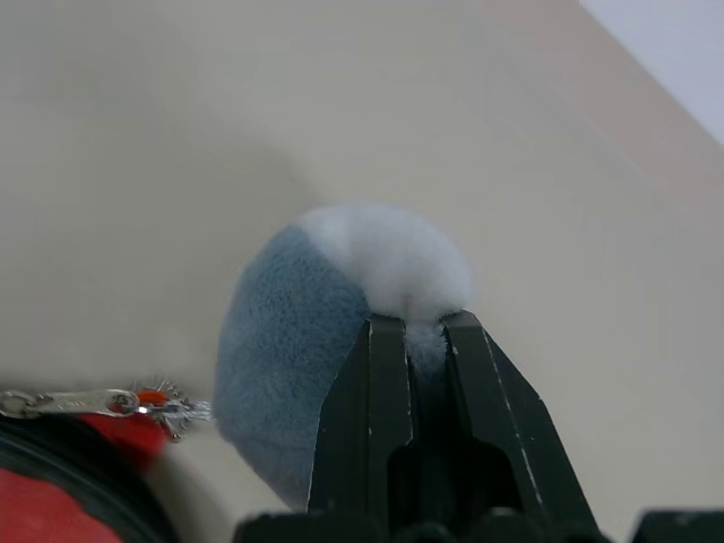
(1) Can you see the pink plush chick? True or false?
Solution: False.
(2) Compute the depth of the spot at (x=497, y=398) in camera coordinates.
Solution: 6.7 centimetres.
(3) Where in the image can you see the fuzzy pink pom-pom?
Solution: I don't see a fuzzy pink pom-pom.
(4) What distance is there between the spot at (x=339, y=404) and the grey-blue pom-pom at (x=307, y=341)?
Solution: 3.0 centimetres.
